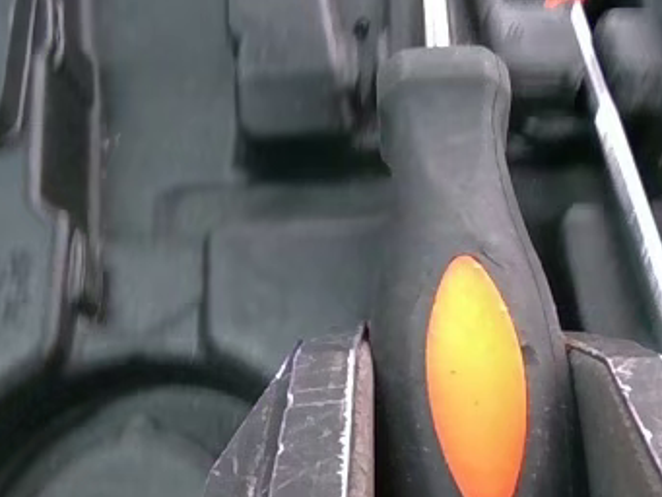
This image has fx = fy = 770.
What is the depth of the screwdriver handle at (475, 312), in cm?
9.0
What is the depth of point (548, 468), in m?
0.079
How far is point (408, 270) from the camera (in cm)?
9.0
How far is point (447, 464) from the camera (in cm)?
7.8
